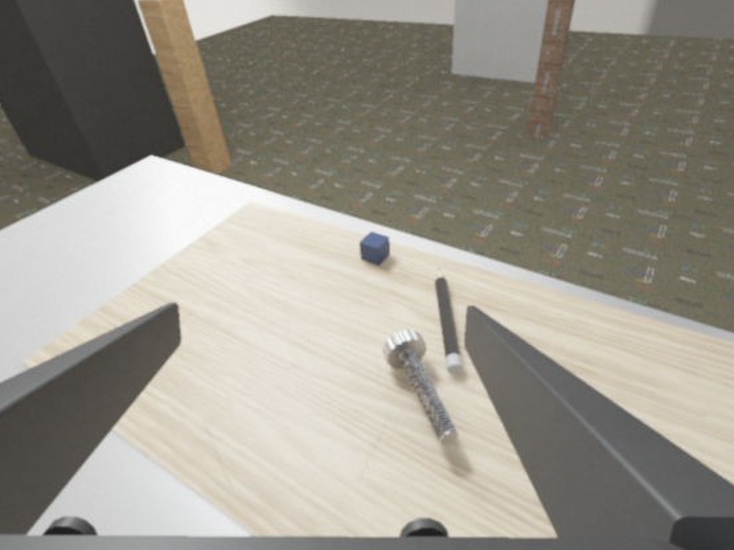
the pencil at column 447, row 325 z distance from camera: 0.324 m
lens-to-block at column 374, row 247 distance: 0.385 m
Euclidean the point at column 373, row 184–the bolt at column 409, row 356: 1.963 m
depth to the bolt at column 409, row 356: 0.293 m
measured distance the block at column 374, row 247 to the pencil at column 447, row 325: 0.099 m
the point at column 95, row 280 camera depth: 0.412 m
